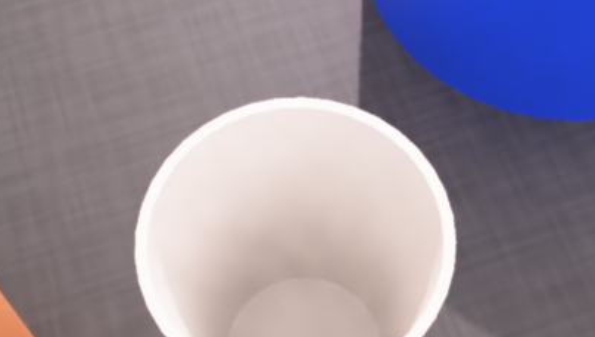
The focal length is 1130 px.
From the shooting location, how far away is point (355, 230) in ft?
1.23

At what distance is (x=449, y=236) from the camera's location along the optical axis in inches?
12.13

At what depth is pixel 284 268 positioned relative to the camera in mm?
408

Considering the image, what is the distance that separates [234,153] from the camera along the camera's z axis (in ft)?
1.11

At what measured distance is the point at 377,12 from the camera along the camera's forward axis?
47.0 centimetres

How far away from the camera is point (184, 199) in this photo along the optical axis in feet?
1.10

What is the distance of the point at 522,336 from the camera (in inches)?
16.02
